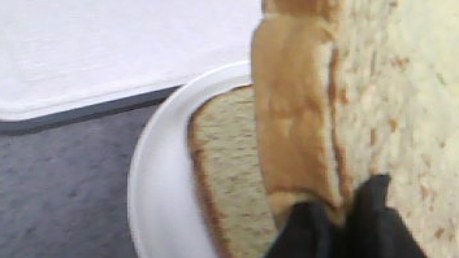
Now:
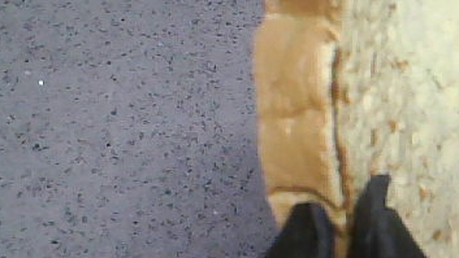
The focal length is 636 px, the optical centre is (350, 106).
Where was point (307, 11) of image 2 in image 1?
moved
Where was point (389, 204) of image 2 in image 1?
moved
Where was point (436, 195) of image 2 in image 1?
moved
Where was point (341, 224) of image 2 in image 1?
moved
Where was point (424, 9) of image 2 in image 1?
moved
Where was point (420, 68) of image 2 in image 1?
moved
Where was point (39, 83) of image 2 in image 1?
out of view
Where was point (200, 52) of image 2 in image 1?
out of view
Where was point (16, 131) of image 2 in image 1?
out of view
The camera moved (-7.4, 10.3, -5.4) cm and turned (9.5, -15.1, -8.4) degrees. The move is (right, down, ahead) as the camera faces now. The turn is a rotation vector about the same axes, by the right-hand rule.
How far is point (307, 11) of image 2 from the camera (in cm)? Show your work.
In image 1: it moved, so can't triangulate
Depth ≈ 12.1 cm
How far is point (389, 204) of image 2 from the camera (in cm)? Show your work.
In image 1: it moved, so can't triangulate
Depth ≈ 13.4 cm
